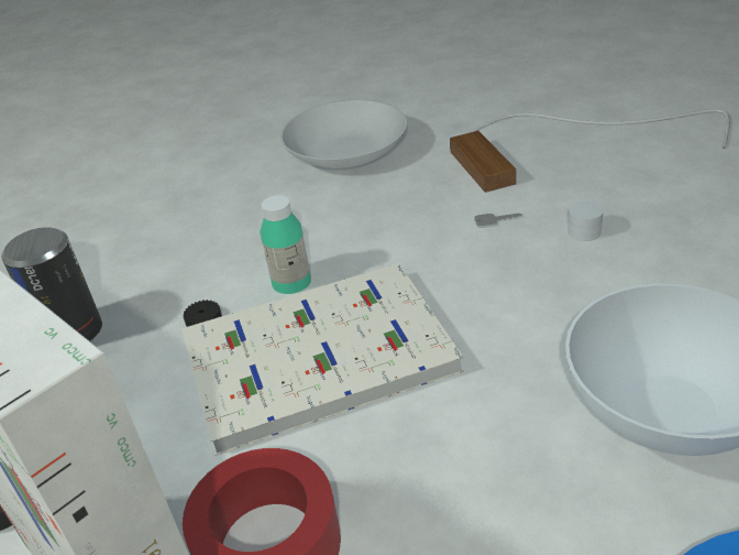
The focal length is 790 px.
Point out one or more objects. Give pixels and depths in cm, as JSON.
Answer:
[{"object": "bowl", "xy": [343, 132], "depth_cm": 116.4}, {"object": "block", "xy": [483, 161], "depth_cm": 101.8}, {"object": "bottle", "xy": [284, 247], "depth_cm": 84.3}, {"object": "book", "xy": [316, 356], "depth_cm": 76.8}]

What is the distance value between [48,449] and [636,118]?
0.96 metres

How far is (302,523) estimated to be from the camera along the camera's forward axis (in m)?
0.58

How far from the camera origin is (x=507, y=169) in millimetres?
997

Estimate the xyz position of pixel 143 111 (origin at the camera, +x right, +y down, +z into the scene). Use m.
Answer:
(-0.376, -0.276, 1.313)

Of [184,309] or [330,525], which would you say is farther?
[184,309]

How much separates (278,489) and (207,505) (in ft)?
0.21

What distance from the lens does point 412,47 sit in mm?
1405

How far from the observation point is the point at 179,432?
734 mm

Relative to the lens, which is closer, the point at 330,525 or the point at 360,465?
the point at 330,525

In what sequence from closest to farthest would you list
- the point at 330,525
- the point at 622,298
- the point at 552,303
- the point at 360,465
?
the point at 330,525, the point at 360,465, the point at 622,298, the point at 552,303

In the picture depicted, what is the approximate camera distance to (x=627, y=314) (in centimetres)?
73.1

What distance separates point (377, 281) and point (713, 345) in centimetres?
33.4

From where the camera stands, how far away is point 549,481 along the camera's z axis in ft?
2.13

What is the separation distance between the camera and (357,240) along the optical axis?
0.95m

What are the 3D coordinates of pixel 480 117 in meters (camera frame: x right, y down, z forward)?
(0.163, -0.236, 1.168)

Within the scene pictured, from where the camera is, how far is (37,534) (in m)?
0.50

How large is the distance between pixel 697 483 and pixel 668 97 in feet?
2.28
